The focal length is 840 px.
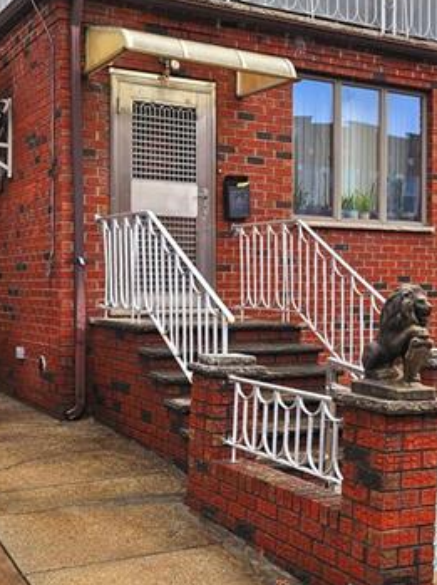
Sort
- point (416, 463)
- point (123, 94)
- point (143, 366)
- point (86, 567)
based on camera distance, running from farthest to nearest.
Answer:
point (123, 94), point (143, 366), point (86, 567), point (416, 463)

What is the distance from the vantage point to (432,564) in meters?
3.50

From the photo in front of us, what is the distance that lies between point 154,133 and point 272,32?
171 cm

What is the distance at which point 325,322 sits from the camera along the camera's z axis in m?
8.11

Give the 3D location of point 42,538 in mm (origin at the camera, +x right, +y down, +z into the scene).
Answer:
(-896, 1267, 4460)

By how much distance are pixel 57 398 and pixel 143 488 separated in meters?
2.40

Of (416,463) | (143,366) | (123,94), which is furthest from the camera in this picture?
(123,94)

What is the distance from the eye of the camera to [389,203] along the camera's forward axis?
9441 millimetres

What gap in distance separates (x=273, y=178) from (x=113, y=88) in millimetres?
1886

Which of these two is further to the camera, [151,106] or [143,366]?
[151,106]

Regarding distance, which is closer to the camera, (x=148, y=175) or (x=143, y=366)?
(x=143, y=366)

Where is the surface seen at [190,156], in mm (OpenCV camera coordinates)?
(-266, -1316, 8155)

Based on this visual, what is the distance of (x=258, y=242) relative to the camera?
8.27 m

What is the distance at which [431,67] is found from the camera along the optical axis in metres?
9.46

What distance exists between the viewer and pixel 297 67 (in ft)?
28.5

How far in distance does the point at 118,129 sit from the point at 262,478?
14.5 feet

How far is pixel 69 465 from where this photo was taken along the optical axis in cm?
594

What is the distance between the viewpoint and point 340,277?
7.67 m

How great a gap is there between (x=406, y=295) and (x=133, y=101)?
16.0 ft

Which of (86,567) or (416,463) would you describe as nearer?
(416,463)

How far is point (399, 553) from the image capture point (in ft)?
11.0

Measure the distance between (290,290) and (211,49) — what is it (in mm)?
2321

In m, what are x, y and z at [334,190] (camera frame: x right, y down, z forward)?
(1.27, -1.12, 9.09)
